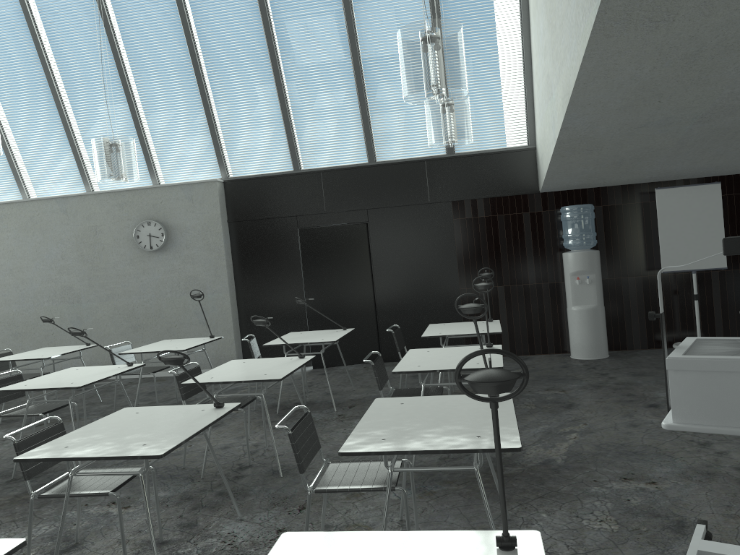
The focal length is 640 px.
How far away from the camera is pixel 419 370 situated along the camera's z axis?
4044mm

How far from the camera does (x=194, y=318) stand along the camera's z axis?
8.44m

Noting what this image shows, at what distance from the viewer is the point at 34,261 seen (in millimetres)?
8787

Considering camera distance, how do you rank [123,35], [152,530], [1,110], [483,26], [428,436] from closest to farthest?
1. [428,436]
2. [152,530]
3. [483,26]
4. [123,35]
5. [1,110]

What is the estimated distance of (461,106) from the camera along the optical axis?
16.6ft

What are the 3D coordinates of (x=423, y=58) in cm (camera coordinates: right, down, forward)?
(29, -117, 341)

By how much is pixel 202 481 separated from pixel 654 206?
5.97m

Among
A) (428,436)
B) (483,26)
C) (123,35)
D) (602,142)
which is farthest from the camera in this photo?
(123,35)

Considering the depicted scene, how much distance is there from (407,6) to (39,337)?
6.54 metres

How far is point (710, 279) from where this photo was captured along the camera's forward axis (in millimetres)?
7494

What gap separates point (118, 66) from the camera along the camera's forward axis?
807 cm

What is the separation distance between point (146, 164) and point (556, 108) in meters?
5.50

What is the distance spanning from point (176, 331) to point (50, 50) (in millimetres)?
3915

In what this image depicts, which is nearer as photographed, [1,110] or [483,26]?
[483,26]

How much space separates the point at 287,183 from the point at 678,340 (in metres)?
5.17

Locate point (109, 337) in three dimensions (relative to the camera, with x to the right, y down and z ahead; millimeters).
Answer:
(-3523, 806, 8668)

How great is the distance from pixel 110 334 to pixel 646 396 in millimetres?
6676

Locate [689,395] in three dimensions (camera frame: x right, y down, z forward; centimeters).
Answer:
(120, 44, 241)

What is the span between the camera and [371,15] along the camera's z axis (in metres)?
7.48

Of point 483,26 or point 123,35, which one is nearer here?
point 483,26

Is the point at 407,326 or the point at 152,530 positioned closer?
the point at 152,530

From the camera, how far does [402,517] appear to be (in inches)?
134

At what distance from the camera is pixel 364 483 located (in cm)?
283
